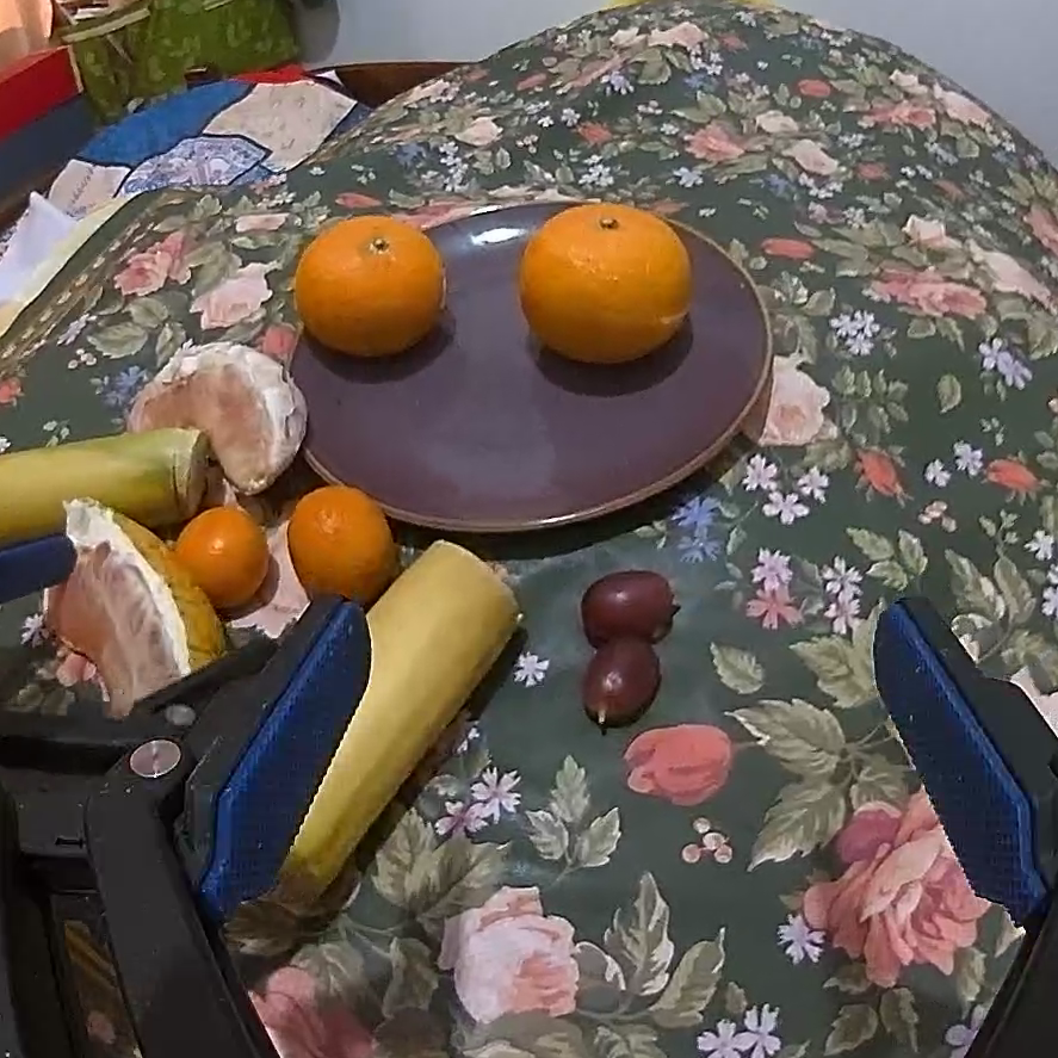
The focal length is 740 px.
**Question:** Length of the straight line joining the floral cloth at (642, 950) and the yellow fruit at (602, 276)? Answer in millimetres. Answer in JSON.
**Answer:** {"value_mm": 212}

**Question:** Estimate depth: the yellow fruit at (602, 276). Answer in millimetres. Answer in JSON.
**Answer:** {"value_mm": 258}

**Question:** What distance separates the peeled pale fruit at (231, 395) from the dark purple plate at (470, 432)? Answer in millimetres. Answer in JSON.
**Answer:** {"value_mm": 91}

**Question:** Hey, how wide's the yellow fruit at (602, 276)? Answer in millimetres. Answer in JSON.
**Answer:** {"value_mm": 63}

